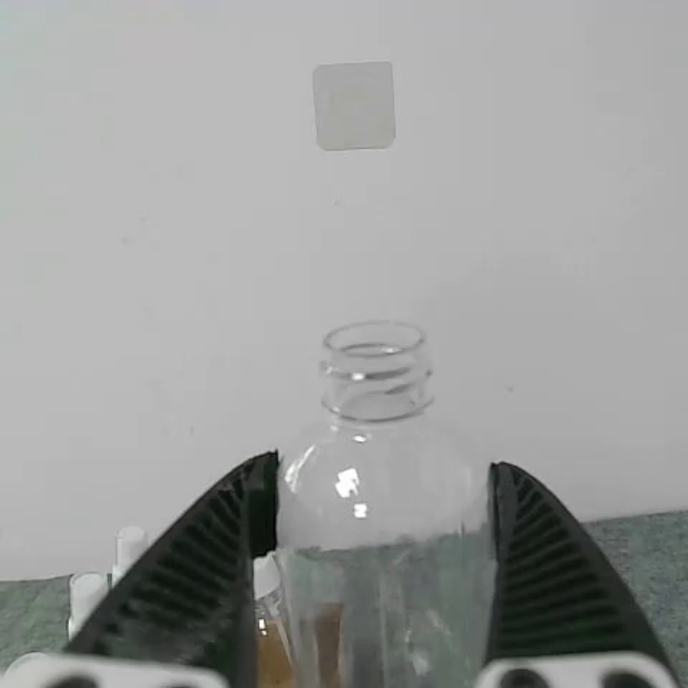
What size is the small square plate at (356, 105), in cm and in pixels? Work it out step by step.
Actual span ≈ 6.1 cm
Edge pixels: (314, 109), (392, 104)
Span in the image = sqrt((392 - 314)^2 + (109 - 104)^2) = 78 px
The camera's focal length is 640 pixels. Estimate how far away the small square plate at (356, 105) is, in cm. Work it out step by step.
Distance from the camera = focal length * actual span / span in the image = 640 * 6.1 / 78 = 50.1 cm
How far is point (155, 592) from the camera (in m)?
0.089
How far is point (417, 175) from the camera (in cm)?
52.0
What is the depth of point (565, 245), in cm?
54.6
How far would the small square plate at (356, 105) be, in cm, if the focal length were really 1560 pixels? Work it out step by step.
Distance from the camera = focal length * actual span / span in the image = 1560 * 6.1 / 78 = 122.0 cm
